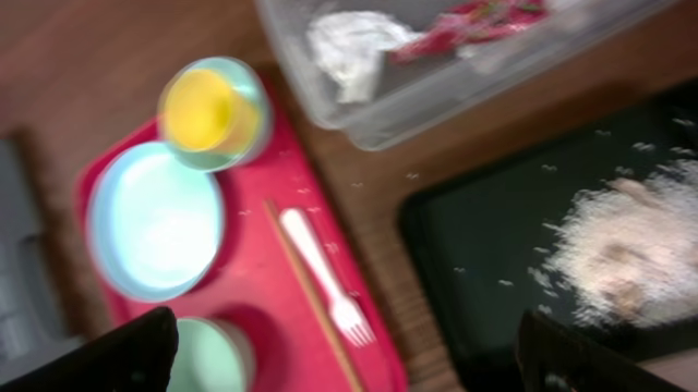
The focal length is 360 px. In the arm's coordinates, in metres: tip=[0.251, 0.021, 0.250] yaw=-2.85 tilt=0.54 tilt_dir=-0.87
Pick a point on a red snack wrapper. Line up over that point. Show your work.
Red snack wrapper: at (483, 21)
Where the gripper would land: (409, 247)
Error right in the image ≈ 0.069 m
Error up in the image ≈ 0.202 m
Image right, in the arm's axes = (cos(yaw), sin(yaw)) = (cos(-2.85), sin(-2.85)) = (-0.958, -0.287)
Image up, in the arm's axes = (-sin(yaw), cos(yaw)) = (0.287, -0.958)
Move = error right * image right + error up * image up = 0.069 * (-0.958, -0.287) + 0.202 * (0.287, -0.958) = (-0.008, -0.213) m
Goal = tip + move = (0.251, 0.021) + (-0.008, -0.213) = (0.243, -0.192) m
Distance to move = sqrt((-0.008)^2 + (-0.213)^2) = 0.213 m
Lined up before the move (within 0.02 m)? 0.213 >= 0.02, so no
